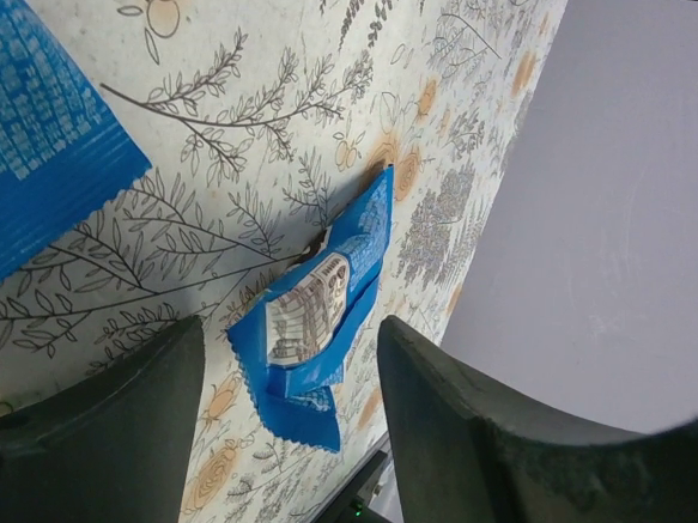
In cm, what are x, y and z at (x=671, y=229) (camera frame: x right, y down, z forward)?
(34.2, -3.4, 59.0)

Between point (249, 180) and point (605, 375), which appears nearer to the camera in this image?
point (249, 180)

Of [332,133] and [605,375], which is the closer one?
[332,133]

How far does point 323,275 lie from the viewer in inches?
6.04

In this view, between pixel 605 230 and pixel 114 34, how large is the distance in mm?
617

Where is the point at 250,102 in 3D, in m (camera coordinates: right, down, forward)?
(-0.026, -0.042, 0.134)

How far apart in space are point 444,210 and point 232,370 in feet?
0.803

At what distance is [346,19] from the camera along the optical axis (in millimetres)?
163

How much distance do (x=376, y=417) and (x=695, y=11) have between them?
0.518m

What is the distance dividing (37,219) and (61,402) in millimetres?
30

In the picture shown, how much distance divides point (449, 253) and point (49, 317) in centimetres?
39.4

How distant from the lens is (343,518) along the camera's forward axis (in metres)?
0.403

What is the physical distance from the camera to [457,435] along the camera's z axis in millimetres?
77

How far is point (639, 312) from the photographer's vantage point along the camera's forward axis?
0.610m

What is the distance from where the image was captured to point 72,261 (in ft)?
0.324

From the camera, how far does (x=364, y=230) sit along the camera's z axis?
0.190 meters

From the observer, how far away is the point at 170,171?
11.6 centimetres

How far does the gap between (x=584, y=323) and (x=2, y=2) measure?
661mm

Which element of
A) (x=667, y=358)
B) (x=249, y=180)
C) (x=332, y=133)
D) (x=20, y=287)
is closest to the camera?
(x=20, y=287)

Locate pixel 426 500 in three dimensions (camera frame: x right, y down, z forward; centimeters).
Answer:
(1.4, 4.4, 9.6)

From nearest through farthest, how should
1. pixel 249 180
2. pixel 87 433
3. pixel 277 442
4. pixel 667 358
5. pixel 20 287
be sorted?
pixel 87 433, pixel 20 287, pixel 249 180, pixel 277 442, pixel 667 358

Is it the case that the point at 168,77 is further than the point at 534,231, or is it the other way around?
the point at 534,231

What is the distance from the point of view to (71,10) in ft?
0.266
